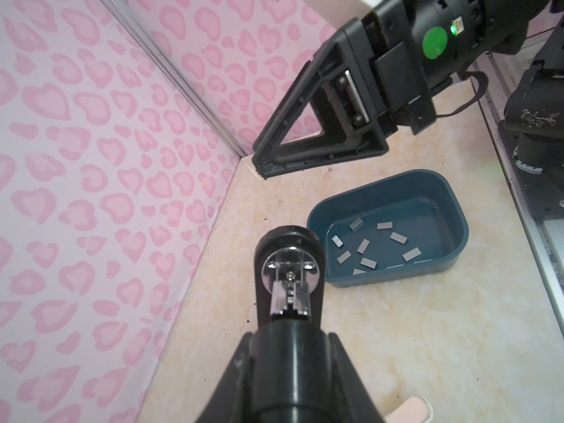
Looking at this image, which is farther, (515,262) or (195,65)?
(195,65)

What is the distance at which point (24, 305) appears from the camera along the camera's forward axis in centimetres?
44.0

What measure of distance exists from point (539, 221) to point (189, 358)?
675 millimetres

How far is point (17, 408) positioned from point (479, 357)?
0.723 meters

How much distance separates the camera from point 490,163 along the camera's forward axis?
402 mm

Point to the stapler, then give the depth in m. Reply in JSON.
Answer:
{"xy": [289, 263], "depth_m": 0.109}

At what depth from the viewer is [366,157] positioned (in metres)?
0.144

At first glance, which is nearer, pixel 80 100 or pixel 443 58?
pixel 443 58

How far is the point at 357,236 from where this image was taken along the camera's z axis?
1.519 ft

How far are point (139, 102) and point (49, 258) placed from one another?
41.1 centimetres

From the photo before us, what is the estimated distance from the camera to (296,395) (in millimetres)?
60

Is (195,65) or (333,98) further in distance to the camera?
(195,65)

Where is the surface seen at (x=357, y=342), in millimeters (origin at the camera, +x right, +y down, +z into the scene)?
(119, 192, 369)

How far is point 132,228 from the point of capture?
0.600 meters

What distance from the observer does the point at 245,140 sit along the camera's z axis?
0.915m

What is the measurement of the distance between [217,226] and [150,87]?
418 millimetres

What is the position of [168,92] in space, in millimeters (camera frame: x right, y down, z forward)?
(-345, -340, 732)

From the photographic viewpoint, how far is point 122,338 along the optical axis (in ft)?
1.812
